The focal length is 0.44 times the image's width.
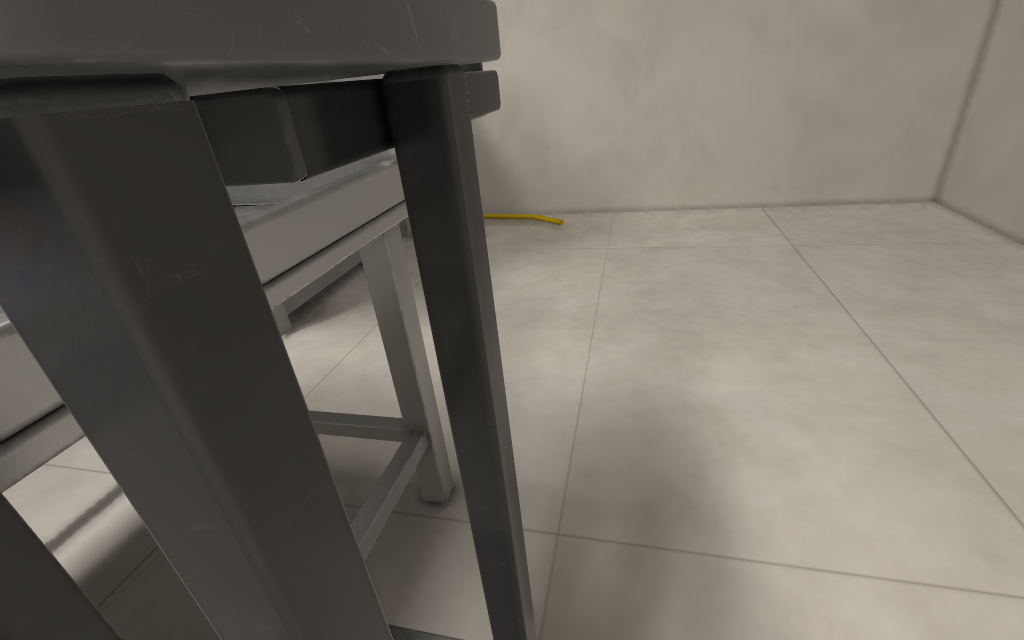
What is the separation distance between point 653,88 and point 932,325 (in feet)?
6.21

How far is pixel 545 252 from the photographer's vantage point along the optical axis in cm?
259.0

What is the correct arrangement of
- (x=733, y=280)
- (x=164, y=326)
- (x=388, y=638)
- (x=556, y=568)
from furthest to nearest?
1. (x=733, y=280)
2. (x=556, y=568)
3. (x=388, y=638)
4. (x=164, y=326)

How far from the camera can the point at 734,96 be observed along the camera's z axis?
2686mm

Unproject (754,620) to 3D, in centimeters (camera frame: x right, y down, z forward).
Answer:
(42.3, 52.4, 82.7)

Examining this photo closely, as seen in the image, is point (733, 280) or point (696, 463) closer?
point (696, 463)

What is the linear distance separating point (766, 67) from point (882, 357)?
189.1 centimetres

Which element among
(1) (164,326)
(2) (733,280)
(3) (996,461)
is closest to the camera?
(1) (164,326)

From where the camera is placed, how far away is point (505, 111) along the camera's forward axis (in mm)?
3006

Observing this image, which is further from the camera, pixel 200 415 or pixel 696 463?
pixel 696 463

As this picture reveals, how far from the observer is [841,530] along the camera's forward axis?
96.1cm

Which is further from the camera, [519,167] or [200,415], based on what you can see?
[519,167]

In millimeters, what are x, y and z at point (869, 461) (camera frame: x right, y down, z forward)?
(837, 331, 1109)

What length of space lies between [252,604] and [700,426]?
1316mm

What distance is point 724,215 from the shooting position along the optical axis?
9.385ft

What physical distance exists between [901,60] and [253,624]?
3424 millimetres

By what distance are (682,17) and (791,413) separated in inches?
90.50

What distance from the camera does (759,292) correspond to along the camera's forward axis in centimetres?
192.3

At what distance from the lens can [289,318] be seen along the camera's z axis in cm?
214.6

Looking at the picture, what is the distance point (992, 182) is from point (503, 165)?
8.377 feet

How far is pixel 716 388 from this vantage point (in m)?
1.40

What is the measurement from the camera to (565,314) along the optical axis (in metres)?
1.92

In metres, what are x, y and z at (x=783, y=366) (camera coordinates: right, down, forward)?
(0.841, 0.144, 1.468)
